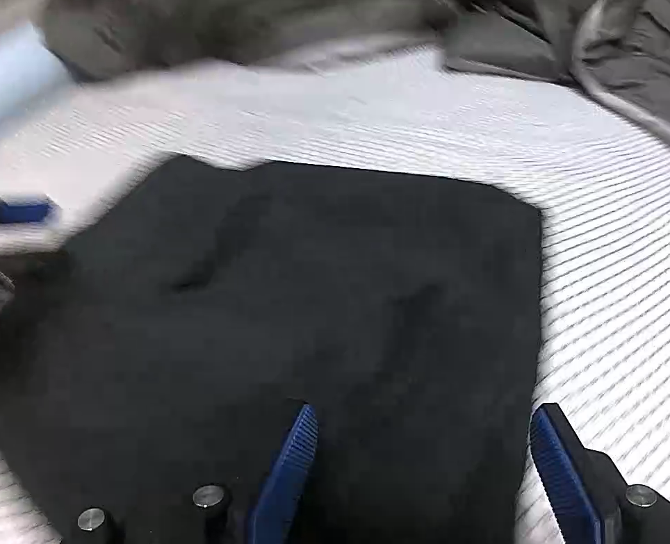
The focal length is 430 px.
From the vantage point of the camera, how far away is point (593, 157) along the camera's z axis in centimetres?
34.3

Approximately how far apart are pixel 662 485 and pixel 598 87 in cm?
50.5

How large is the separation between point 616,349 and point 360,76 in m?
0.440

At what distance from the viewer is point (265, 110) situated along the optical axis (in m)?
0.437

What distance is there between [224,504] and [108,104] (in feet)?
2.027

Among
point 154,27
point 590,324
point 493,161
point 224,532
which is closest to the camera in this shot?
point 224,532

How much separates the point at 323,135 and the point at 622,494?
14.53 inches

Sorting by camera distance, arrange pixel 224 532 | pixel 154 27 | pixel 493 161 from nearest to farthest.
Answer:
1. pixel 224 532
2. pixel 493 161
3. pixel 154 27

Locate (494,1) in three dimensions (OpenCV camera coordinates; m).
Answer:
(0.224, -0.431, 0.532)

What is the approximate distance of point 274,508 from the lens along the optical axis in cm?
7.2

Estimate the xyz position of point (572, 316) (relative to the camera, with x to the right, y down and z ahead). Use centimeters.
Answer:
(13.3, 2.4, 21.1)

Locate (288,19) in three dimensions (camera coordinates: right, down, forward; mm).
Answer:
(-84, -364, 537)

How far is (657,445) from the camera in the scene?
0.149 meters

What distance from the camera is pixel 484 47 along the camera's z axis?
0.495 meters

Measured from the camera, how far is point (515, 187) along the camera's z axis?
30.5 centimetres

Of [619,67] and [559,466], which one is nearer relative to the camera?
[559,466]

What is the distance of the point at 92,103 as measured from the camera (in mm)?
535

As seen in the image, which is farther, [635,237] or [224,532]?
[635,237]

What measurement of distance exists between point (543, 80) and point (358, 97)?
0.879 feet

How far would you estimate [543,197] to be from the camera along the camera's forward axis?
0.295 m

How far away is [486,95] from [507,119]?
0.224 ft

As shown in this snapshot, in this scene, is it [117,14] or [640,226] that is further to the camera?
[117,14]

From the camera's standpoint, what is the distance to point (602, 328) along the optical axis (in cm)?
20.3
